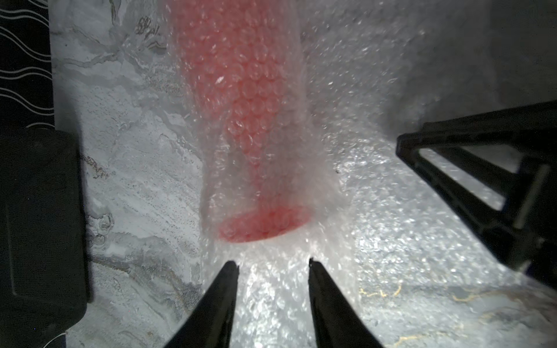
Please say distance from gripper finger tip until the bubble wrap sheet seen at column 406, row 226.
0.124 m.
